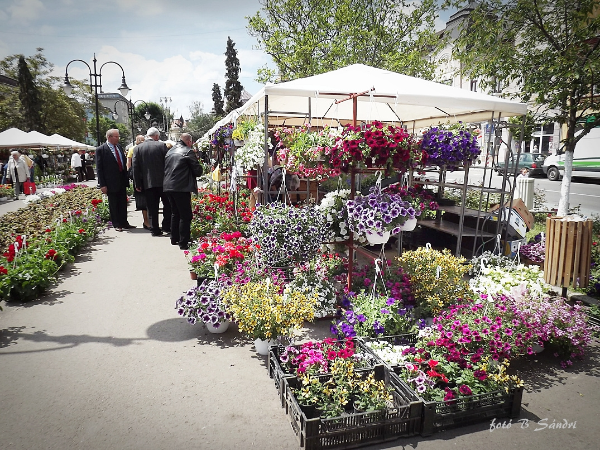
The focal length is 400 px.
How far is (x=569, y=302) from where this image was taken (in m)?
4.56

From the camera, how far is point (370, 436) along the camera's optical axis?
94.0 inches

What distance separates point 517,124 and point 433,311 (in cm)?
352

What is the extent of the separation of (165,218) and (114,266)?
1.99 metres

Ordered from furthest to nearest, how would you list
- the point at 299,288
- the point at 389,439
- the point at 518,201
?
1. the point at 518,201
2. the point at 299,288
3. the point at 389,439

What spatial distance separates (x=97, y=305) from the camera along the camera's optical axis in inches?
174

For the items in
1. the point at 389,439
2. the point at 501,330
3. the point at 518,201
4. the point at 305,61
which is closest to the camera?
the point at 389,439

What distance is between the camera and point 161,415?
8.64 feet

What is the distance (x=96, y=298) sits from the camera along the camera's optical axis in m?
4.61

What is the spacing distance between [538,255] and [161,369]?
16.6 feet

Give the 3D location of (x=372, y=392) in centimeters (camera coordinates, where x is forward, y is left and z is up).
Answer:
(246, -44, -103)

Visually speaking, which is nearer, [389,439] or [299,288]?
[389,439]

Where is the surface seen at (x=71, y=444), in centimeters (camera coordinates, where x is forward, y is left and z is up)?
(237, 135, -130)

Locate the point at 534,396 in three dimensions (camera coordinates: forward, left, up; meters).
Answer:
(2.90, -1.70, -1.24)

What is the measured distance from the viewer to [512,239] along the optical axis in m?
5.99

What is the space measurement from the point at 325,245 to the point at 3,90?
35569 mm

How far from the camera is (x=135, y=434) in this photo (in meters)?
2.46

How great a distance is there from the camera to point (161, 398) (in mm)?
2816

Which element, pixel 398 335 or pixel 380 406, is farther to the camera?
pixel 398 335

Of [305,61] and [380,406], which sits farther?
[305,61]

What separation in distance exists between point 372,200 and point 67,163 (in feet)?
84.9

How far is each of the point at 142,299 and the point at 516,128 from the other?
510cm

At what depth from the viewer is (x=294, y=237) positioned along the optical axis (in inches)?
157
